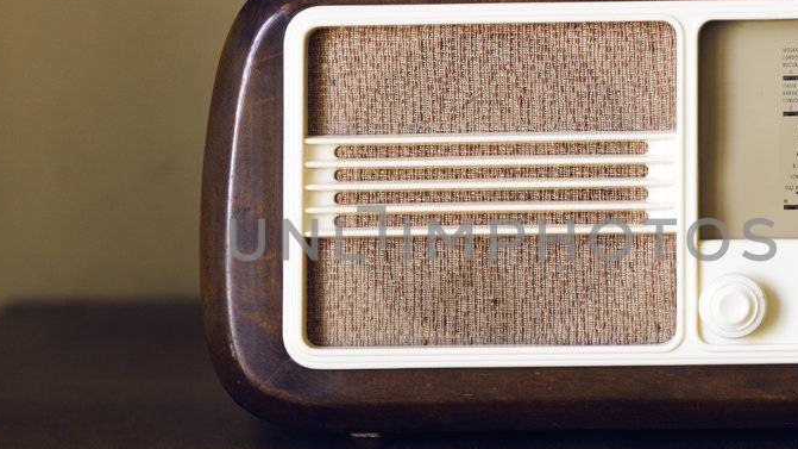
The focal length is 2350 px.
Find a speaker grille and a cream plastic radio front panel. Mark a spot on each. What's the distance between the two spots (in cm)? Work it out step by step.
Speaker grille: pixel (489, 185), depth ≈ 97.2 cm
Cream plastic radio front panel: pixel (727, 274), depth ≈ 97.7 cm
Offset in the image plane ≈ 10.6 cm
Depth offset = 97.7 − 97.2 = 0.5 cm
Distance = √(offset in the image plane² + depth offset²) = √(10.6² + 0.5²) = 10.6 cm
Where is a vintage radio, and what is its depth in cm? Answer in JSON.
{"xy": [697, 179], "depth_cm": 97.2}
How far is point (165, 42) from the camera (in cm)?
131.1
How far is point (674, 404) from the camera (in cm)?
98.1
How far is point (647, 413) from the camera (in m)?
0.984
